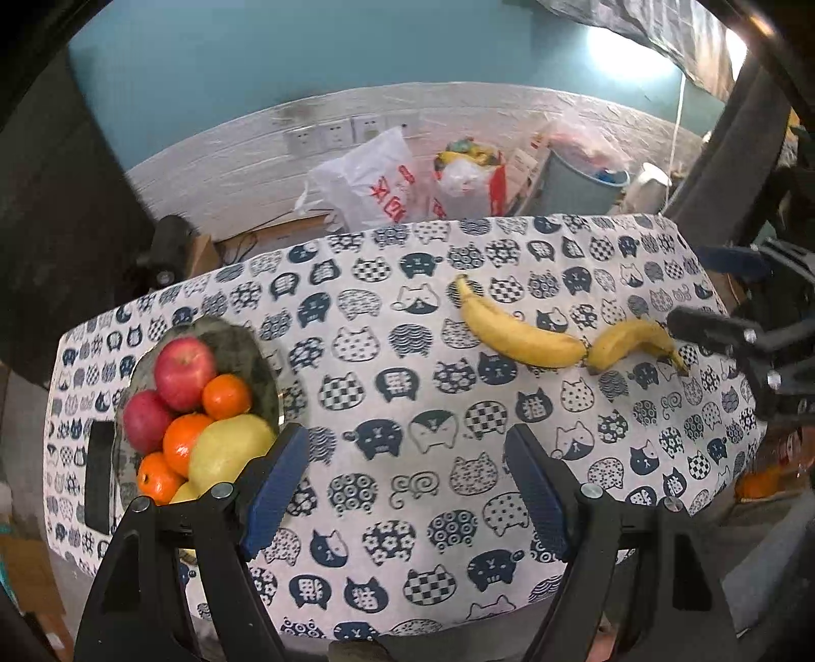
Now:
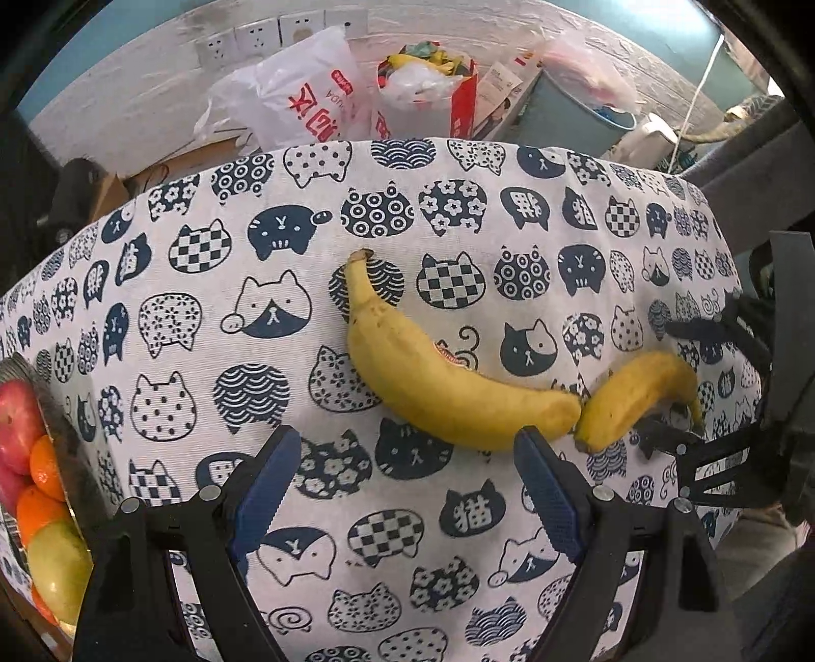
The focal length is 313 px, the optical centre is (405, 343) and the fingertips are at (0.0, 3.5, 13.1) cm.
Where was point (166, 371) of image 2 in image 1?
[359, 326]
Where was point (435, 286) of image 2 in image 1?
[499, 292]
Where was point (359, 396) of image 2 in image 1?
[467, 341]
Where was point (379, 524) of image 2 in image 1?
[482, 410]
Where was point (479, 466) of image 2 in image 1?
[533, 379]
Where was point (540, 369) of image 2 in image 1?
[559, 332]
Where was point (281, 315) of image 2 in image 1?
[423, 304]
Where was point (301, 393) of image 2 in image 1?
[437, 339]
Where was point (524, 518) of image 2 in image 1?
[565, 414]
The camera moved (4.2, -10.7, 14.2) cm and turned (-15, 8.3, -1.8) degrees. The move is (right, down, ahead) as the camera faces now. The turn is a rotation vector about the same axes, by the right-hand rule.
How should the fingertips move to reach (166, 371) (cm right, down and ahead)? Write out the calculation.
Same point in image 1: (359, 326)
Lens distortion: too large to triangulate
Estimated depth: about 12.9 cm
Right of the camera: about -12.6 cm
Down from the camera: about 1.5 cm
Offset = (right, down, depth) - fingertips = (-12.6, 1.5, 12.9) - (0.0, 3.5, 13.1) = (-12.6, -2.0, -0.2) cm
Is that point where the fingertips would close? no
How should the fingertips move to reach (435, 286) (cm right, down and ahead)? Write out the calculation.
Same point in image 1: (499, 292)
Lens distortion: small
Without the rotation = (499, 292) rotated by (15, -8.3, 1.8) degrees = (459, 208)
Shift in y = 208 - 286 = -78 px
Pixels from centre = 208 - 343 = -135 px
Depth = (focal length * move down - pixels from centre * move ahead) / shift = (313 * (-10.7) - (-135) * 14.2) / (-78) = (-3349.1 - (-1917)) / (-78) = -1432.1 / (-78) = 18.4 cm
Right of the camera = (x - centre x) * depth / focal length = (435 - 405) * 18.4 / 313 = 1.8 cm
Down from the camera = (y - centre y) * depth / focal length = (286 - 343) * 18.4 / 313 = -3.4 cm
Offset = (right, down, depth) - fingertips = (1.8, -3.4, 18.4) - (0.0, 3.5, 13.1) = (1.8, -6.9, 5.3) cm
Is that point where the fingertips would close? no
